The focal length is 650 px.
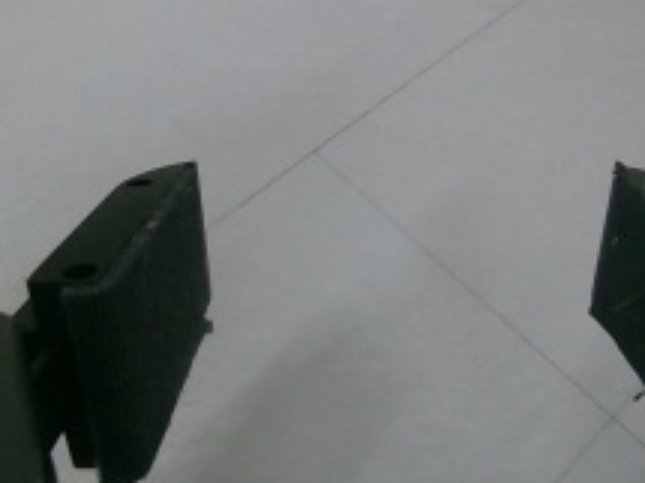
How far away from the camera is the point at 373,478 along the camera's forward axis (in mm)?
122

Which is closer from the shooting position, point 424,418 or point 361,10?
point 424,418

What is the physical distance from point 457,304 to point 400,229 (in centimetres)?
2.3

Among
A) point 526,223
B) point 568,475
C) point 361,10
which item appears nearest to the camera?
point 568,475

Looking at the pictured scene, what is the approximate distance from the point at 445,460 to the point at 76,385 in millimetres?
74

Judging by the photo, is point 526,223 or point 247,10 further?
point 247,10

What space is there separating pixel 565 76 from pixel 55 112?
5.28 inches

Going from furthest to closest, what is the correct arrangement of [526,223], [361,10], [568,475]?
[361,10] → [526,223] → [568,475]

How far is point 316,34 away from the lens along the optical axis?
18.4cm

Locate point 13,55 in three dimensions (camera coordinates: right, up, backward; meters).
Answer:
(-0.082, 0.050, -0.180)

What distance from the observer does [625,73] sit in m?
0.175

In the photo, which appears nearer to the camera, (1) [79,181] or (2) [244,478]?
(2) [244,478]

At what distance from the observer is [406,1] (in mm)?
190

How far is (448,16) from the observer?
187 mm

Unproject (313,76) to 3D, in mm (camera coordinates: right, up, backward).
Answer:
(-2, 44, -176)

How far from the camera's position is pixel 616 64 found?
0.579 feet

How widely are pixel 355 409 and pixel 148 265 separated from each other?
60mm

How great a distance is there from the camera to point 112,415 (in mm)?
81

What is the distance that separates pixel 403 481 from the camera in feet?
0.401

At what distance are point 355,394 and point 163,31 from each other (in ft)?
0.379

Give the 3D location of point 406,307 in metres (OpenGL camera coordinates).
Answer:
(0.019, -0.015, -0.141)

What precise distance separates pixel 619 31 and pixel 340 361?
0.127 metres

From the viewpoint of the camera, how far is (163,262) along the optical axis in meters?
0.092
